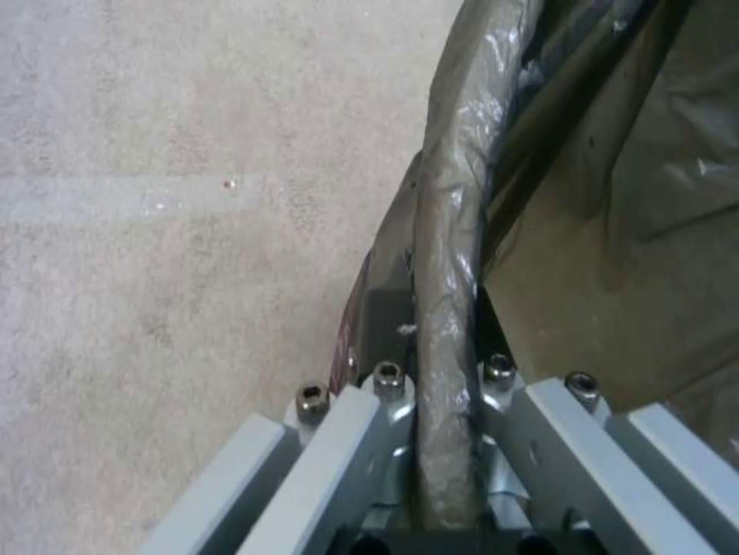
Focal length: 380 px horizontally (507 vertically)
(1) In this picture, how far from the camera is the spot at x=372, y=109?
A: 65.4 cm
B: 16.6 cm
C: 32.9 cm
Solution: A
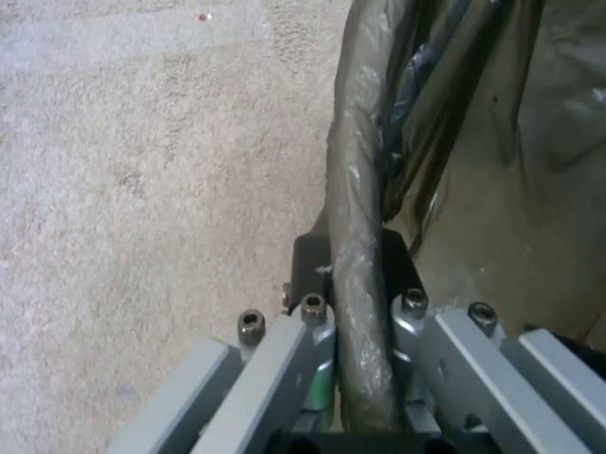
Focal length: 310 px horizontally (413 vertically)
(2) In this picture, how far from the camera is the spot at x=71, y=24?
A: 62.3 cm
B: 17.2 cm
C: 32.7 cm
D: 9.0 cm
Solution: C
